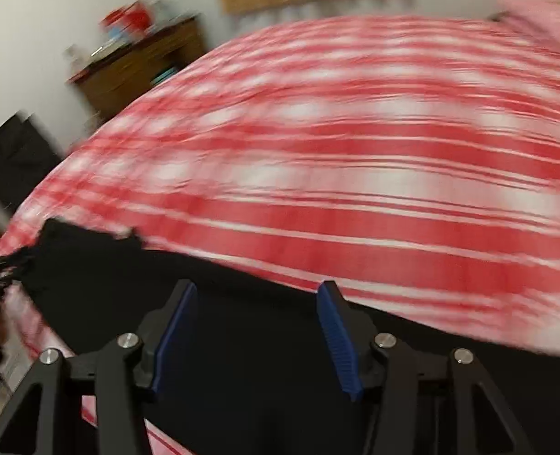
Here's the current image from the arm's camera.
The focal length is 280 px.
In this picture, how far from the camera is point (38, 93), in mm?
It's roughly 1340 mm from the lens.

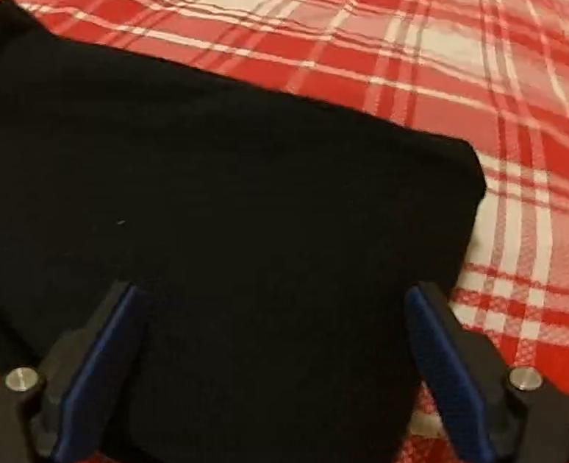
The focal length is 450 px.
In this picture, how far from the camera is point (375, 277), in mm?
It's roughly 128 mm from the lens.

